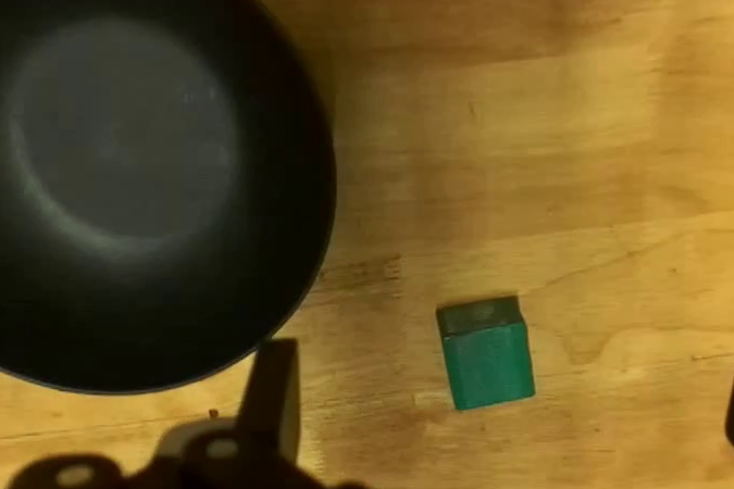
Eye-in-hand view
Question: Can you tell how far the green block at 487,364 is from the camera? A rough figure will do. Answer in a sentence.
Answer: The estimated depth of the green block at 487,364 from the camera is 0.36 m.

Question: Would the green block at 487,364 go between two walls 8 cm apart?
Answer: yes

